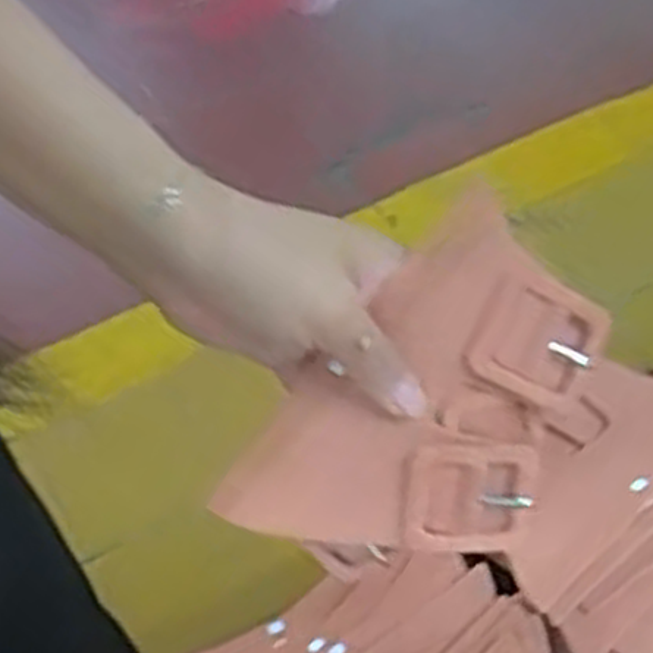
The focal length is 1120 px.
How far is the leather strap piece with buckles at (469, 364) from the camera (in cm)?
45.0
